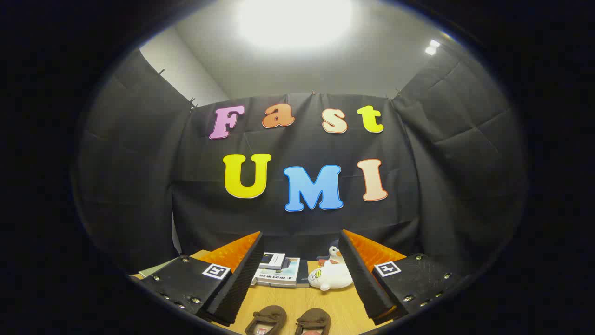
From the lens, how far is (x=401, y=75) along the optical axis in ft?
5.51

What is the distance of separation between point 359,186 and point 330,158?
27.5 cm

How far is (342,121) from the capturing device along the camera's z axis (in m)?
1.05

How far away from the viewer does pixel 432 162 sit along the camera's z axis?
2.342ft

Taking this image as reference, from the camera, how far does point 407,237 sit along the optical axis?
728mm

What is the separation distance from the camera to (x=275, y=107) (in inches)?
43.04

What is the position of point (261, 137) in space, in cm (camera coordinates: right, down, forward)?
(-28.8, -29.3, 102.1)

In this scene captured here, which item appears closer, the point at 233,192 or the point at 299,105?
the point at 233,192

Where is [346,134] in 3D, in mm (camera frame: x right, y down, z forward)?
(314, -313, 1015)

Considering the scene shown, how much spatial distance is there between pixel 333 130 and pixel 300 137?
9.56 inches

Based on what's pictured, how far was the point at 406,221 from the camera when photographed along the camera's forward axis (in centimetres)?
78.1

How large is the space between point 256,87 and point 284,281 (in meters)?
3.20

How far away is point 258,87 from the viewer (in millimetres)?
2417

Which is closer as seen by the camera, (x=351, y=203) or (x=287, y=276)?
(x=287, y=276)

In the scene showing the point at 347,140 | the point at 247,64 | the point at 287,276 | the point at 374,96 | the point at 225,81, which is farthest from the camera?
the point at 225,81

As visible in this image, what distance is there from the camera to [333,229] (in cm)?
86.3

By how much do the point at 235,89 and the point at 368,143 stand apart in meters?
2.87
